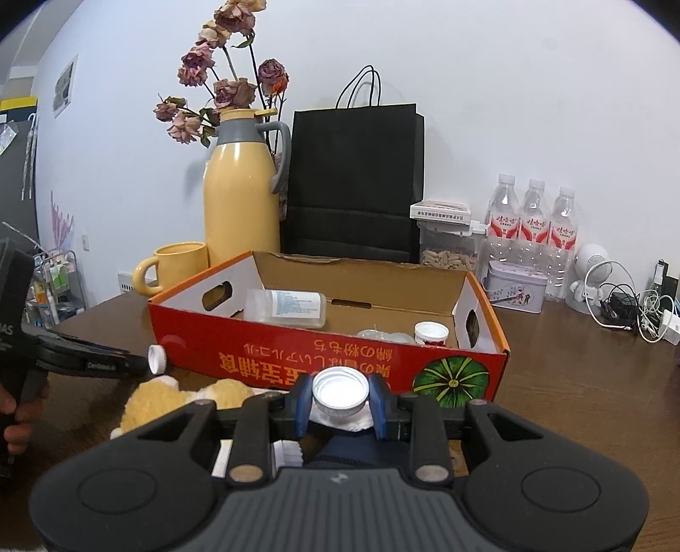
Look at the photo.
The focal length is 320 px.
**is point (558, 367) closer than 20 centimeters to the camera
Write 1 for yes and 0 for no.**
0

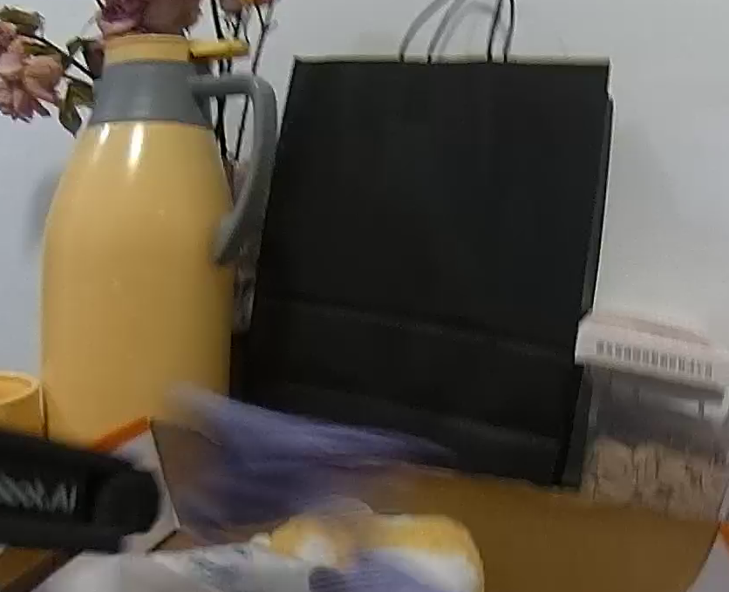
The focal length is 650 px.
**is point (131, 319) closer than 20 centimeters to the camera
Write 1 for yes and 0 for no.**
0

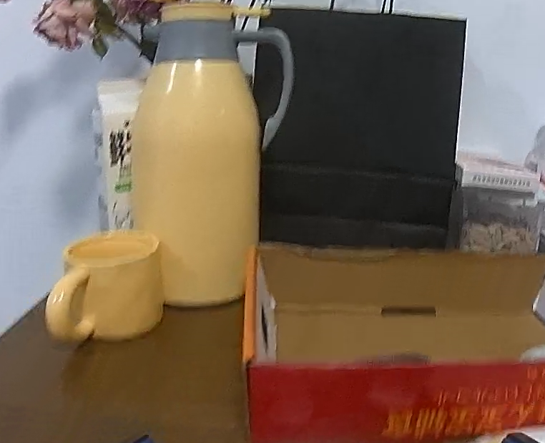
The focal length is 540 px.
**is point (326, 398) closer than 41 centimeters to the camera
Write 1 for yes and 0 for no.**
1

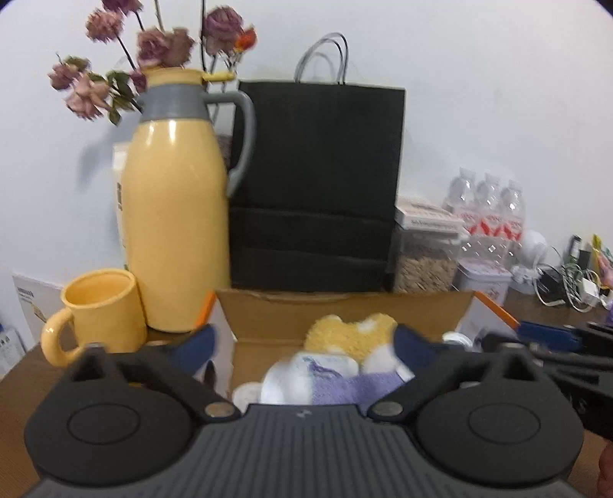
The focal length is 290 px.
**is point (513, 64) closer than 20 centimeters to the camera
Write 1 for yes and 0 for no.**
0

